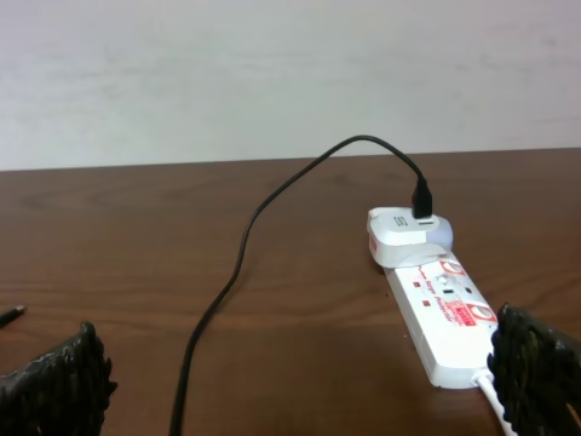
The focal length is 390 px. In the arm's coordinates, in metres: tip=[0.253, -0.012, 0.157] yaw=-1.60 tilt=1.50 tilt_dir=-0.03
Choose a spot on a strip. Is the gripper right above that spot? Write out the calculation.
Strip: at (444, 314)
Going straight down, the gripper lands: below the image
Gap right in the image ≈ 0.114 m
Gap up in the image ≈ 0.157 m
Image right, in the arm's axes = (cos(yaw), sin(yaw)) = (cos(-1.60), sin(-1.60)) = (-0.029, -1.000)
Image up, in the arm's axes = (-sin(yaw), cos(yaw)) = (1.000, -0.029)
Move = gap right × image right + gap up × image up = 0.114 × (-0.029, -1.000) + 0.157 × (1.000, -0.029) = (0.154, -0.119) m
New position = tip + move = (0.253, -0.012) + (0.154, -0.119) = (0.407, -0.131) m
Distance to move = √(0.154² + (-0.119)²) = 0.195 m
Lined up (within 0.02 m)? 0.195 ≥ 0.02, so no
